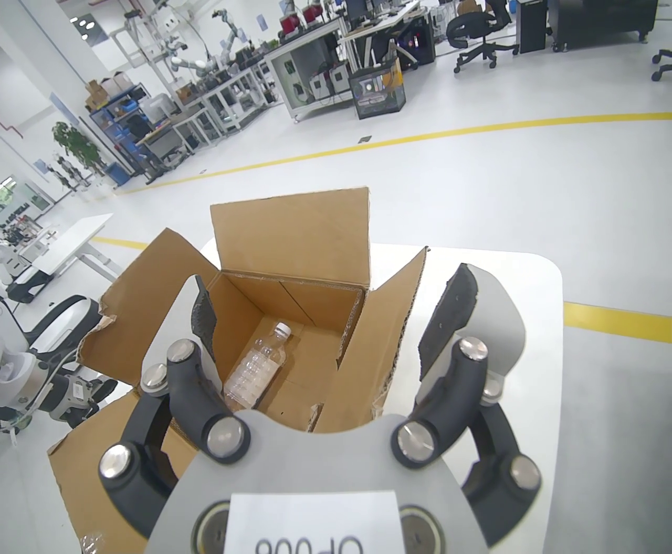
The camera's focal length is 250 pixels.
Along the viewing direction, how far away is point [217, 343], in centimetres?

That's 47.3 cm.

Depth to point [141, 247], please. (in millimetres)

Close to 2642 mm.

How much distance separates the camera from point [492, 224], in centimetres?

It's roughly 123.6 cm from the lens.

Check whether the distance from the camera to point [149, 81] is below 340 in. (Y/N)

Y

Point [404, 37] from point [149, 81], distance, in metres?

The distance is about 4.622 m.

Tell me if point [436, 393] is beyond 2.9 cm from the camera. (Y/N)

Y

